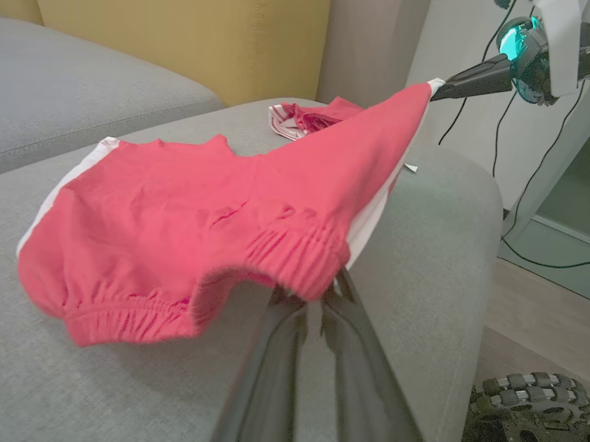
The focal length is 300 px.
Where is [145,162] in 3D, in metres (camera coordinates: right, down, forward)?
(-0.156, -0.061, 0.325)

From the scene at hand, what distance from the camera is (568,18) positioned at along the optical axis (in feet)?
0.65

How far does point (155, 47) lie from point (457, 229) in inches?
36.12

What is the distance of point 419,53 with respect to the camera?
961 mm

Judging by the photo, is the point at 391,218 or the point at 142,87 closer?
the point at 391,218

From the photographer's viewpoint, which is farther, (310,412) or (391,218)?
(391,218)

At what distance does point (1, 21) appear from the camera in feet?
3.42

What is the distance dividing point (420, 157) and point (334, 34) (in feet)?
1.90

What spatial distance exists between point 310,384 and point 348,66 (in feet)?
2.95

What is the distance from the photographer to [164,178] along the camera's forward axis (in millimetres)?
295

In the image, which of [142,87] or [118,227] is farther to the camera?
[142,87]

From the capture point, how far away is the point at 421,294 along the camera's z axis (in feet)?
0.86

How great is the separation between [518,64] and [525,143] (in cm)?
75.3

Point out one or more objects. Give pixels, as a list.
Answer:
- gathered red cloth (196, 228)

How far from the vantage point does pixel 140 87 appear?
2.132ft

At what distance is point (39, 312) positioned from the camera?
0.628 ft

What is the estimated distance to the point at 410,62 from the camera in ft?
3.17

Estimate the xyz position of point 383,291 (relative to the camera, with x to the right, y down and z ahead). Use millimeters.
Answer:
(76, 61, 250)
